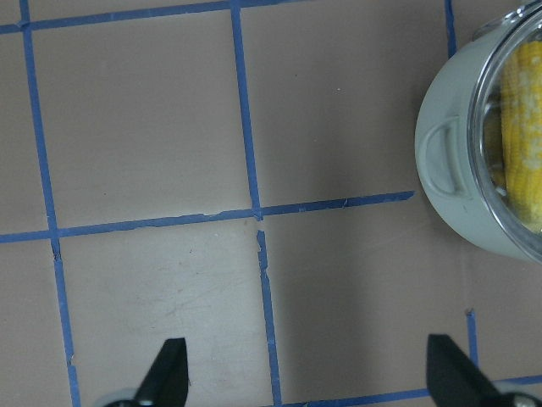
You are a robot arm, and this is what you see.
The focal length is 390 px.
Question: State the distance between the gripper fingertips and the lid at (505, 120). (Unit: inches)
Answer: 13.4

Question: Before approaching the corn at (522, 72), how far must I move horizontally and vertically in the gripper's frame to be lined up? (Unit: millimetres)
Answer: 220 right, 159 up

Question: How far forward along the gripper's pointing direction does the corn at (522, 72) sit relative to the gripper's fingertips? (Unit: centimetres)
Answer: 22.1

